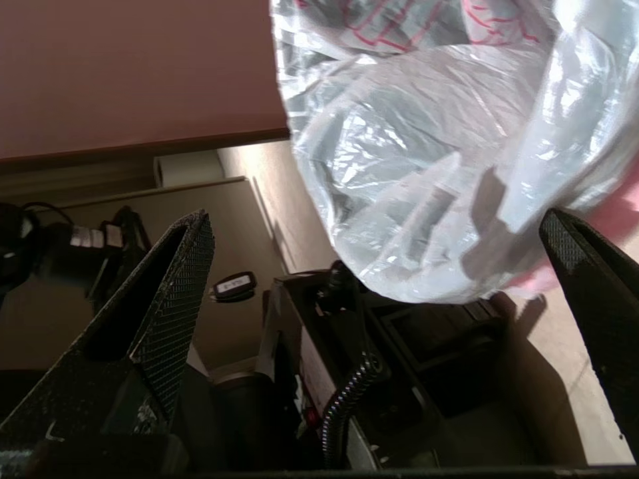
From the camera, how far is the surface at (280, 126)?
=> 82.3cm
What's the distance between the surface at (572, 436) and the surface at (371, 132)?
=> 43.8cm
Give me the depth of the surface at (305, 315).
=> 47.7cm
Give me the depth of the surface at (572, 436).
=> 46.7cm
